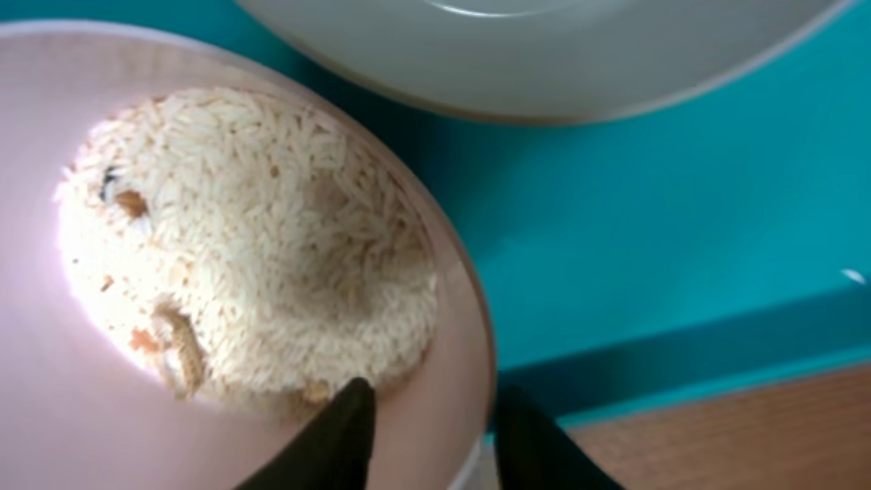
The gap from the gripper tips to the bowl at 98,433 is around 3.8 inches.
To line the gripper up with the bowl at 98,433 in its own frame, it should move 3.6 inches to the left and 1.0 inches down.
